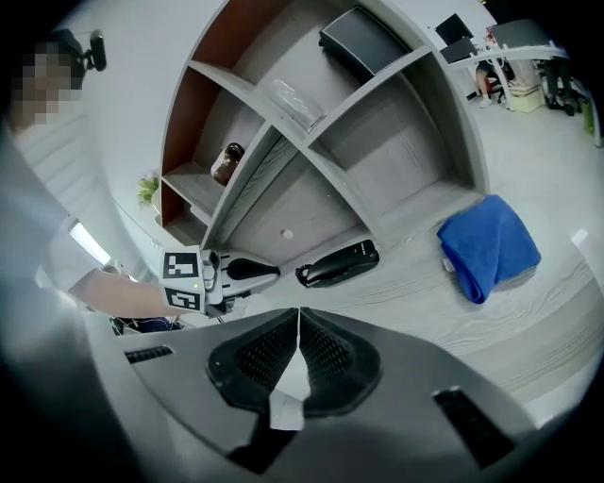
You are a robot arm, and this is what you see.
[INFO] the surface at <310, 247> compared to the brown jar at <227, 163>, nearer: The brown jar at <227, 163>.
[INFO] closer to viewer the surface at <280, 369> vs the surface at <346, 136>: The surface at <280, 369>.
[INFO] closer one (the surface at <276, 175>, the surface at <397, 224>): The surface at <397, 224>.
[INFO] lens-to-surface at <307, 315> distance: 0.095 m.
